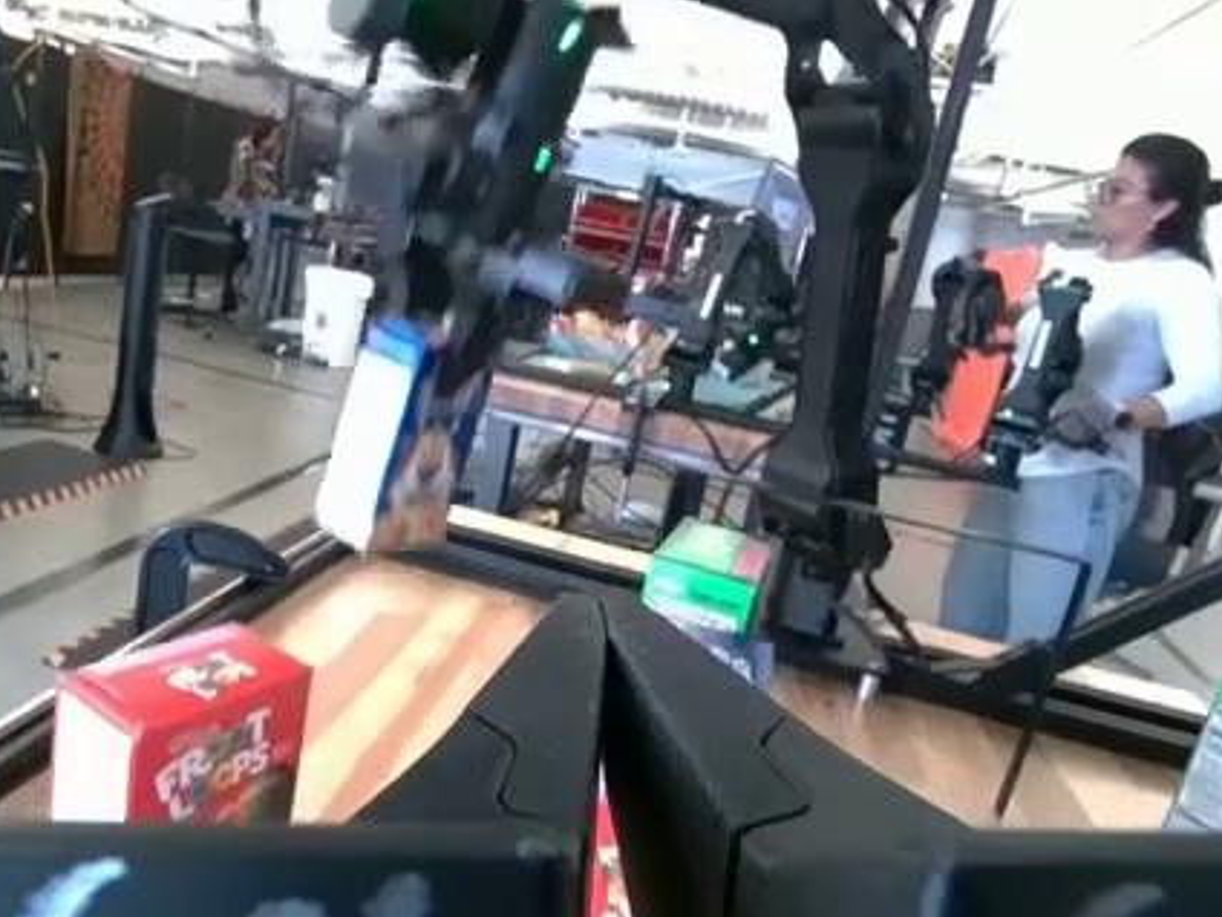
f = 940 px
Side to side, the width of the blue cereal box near x=404, y=428 is about eight centimetres.
Along its longest axis, the blue cereal box near x=404, y=428 measures twelve centimetres.
Measured from the camera, the red box near x=180, y=716 is twenty-nine centimetres away.
As the crow flies, the red box near x=180, y=716 to the blue cereal box near x=404, y=428 is twenty-four centimetres.
The depth of the blue cereal box near x=404, y=428 is fifty centimetres.
